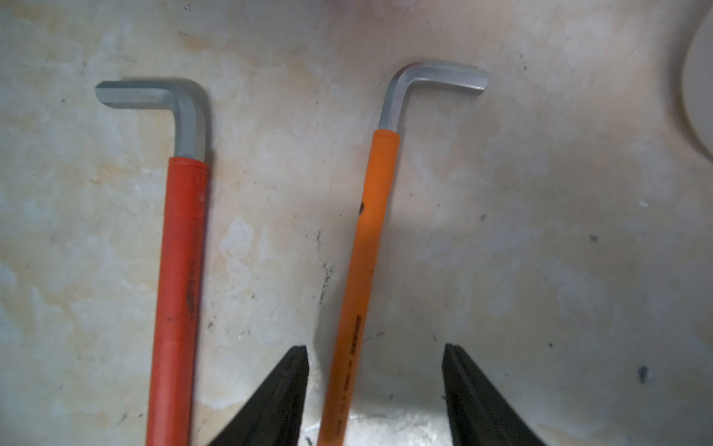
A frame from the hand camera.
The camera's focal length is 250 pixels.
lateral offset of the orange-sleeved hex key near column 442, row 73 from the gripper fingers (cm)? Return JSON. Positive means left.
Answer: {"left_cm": -3.2}
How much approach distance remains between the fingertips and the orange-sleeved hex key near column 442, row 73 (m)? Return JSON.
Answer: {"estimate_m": 0.057}
